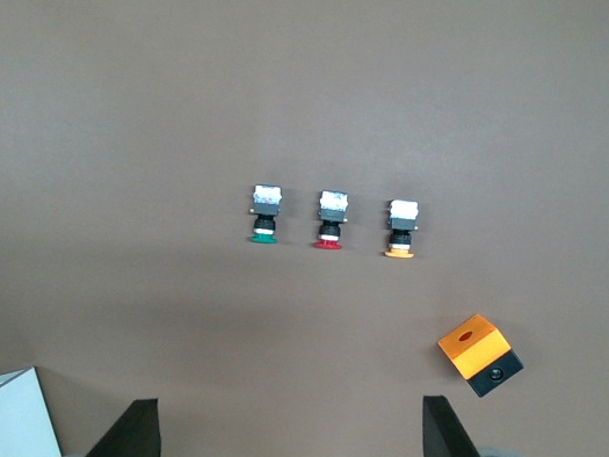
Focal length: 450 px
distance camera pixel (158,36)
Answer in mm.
614 mm.
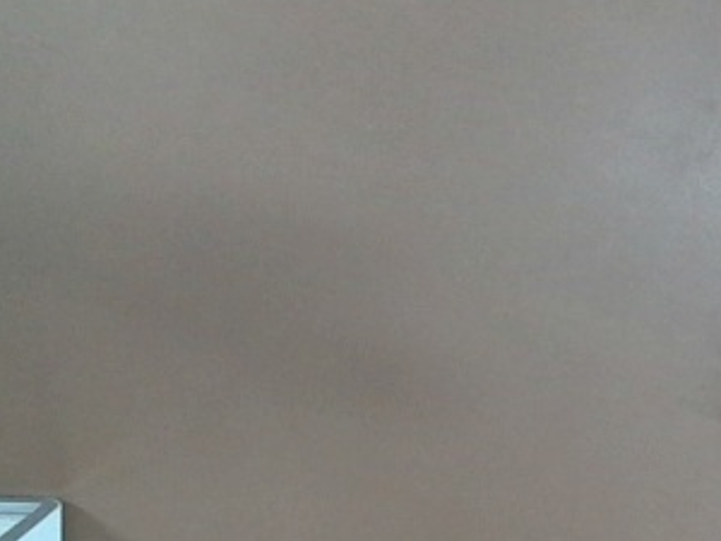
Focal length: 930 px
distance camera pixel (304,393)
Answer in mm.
612 mm.
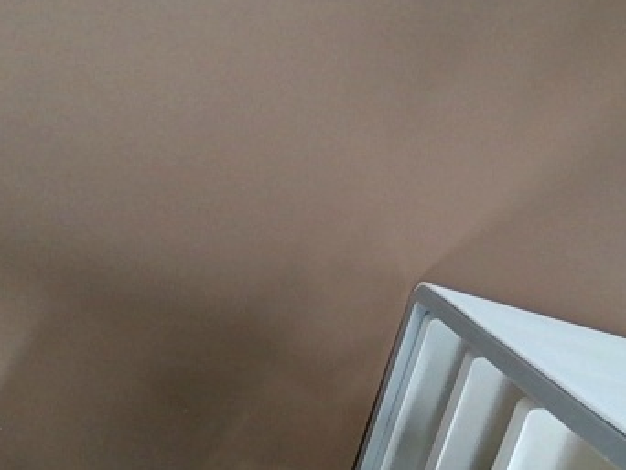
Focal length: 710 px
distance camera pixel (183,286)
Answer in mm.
405 mm.
